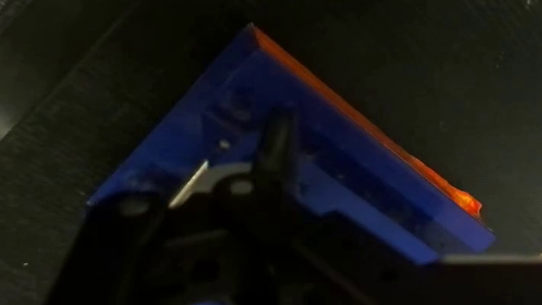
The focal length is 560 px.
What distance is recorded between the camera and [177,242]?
4.12 inches

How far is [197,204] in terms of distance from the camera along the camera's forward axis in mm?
115

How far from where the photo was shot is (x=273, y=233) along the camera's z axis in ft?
0.319

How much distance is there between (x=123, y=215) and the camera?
0.107m

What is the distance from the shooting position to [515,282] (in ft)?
0.270

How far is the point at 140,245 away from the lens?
9.9 centimetres
